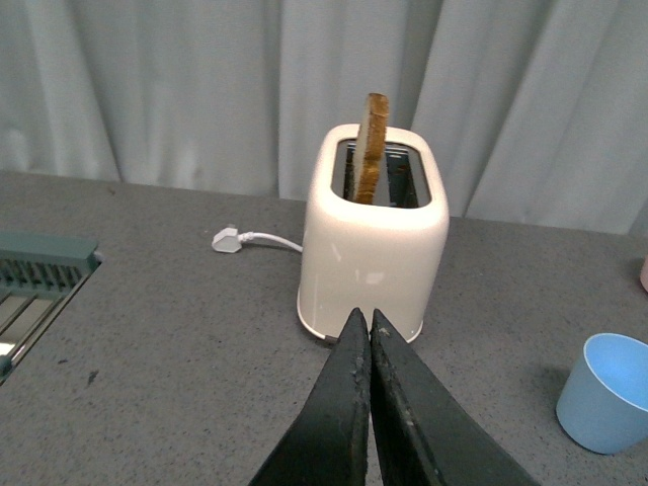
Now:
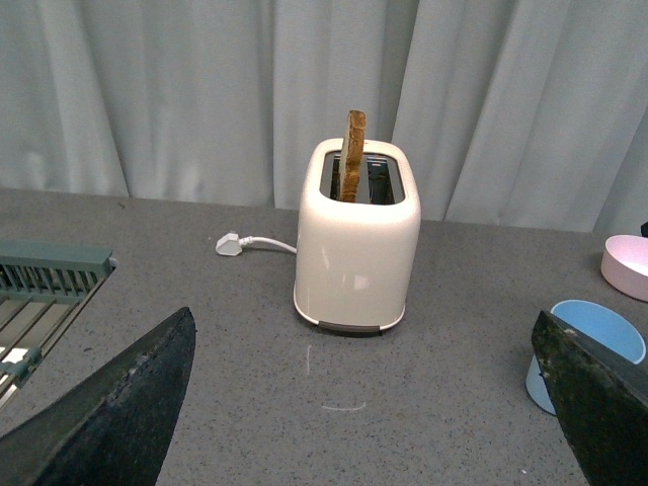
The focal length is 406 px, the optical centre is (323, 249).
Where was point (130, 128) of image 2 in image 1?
[120, 106]
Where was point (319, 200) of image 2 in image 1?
[330, 200]
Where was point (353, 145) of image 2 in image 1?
[374, 136]
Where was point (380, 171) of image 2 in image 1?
[399, 163]
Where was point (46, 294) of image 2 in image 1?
[26, 288]
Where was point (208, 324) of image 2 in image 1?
[200, 334]
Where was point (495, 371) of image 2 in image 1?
[525, 399]
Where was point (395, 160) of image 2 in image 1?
[418, 152]
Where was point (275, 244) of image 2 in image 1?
[279, 241]
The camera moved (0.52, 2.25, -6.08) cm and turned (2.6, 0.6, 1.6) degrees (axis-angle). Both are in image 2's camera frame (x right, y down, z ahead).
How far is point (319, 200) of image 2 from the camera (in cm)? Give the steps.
In image 1: (330, 200)
Lens distortion: small
With the camera's turn undone = (330, 200) rotated by (-2.6, -0.6, -1.6) degrees = (325, 218)
Shift in y = 218 - 200 = 18 px
Pixels from centre = 218 - 249 = -31 px
Depth = (focal length × move down - pixels from centre × move ahead) / shift = (406 × 2.25 - (-31) × (-6.08)) / 18 = (913.5 - 188.48) / 18 = 725.02 / 18 = 40.3 cm
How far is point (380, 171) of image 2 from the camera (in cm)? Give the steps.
In image 1: (399, 163)
Lens distortion: small
With the camera's turn undone = (399, 163) rotated by (-2.6, -0.6, -1.6) degrees = (392, 180)
Shift in x = 392 - 380 = 12 px
Pixels from centre = 392 - 323 = 69 px
Depth = (focal length × move right - pixels from centre × move ahead) / shift = (406 × 0.52 - 69 × (-6.08)) / 12 = (211.12 - (-419.52)) / 12 = 630.64 / 12 = 52.6 cm
